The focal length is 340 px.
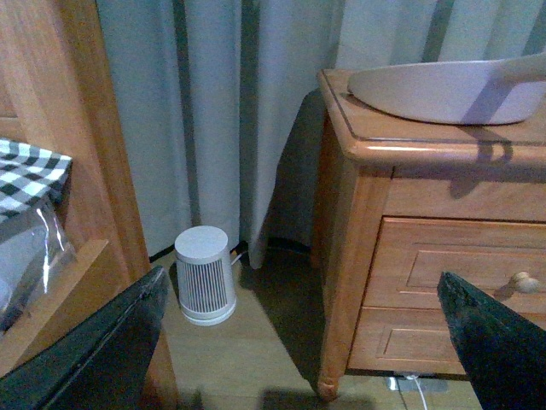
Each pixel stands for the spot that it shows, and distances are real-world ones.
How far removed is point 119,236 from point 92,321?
302mm

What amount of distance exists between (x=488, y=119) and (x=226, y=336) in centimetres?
61.9

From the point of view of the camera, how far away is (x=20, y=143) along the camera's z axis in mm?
303

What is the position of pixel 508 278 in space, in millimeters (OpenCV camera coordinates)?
(298, 87, 427)

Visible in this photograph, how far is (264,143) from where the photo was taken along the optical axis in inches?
28.08

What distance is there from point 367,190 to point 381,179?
0.019 metres

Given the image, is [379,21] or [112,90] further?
[379,21]

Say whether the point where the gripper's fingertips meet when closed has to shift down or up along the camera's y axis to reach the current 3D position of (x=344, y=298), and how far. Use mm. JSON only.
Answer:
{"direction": "down", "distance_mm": 99}

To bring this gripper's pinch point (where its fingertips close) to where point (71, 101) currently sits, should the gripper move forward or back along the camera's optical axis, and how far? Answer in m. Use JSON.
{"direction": "forward", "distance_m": 0.176}

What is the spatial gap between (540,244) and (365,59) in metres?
0.429

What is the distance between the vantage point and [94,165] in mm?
307

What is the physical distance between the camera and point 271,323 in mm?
768

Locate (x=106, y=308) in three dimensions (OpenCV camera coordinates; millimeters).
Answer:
(-40, 24, 81)

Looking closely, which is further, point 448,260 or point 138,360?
point 448,260

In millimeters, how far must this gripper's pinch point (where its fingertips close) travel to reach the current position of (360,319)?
426

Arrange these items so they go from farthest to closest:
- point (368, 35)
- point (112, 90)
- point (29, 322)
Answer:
1. point (368, 35)
2. point (112, 90)
3. point (29, 322)

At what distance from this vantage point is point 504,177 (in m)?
0.350

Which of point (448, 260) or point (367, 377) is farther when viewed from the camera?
point (367, 377)

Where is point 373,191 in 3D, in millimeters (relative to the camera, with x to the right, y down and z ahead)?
(109, -20, 367)

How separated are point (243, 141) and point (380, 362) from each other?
1.706ft

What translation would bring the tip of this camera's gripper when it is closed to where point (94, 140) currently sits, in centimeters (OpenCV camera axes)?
(-16.7, -8.3, 19.8)

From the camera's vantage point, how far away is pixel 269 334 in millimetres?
741

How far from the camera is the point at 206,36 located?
0.616 m

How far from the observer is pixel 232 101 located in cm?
70.0

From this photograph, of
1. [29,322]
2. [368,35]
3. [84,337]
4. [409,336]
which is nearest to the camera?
[84,337]

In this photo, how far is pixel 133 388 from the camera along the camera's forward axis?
82mm

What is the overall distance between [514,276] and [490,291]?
3.4 centimetres
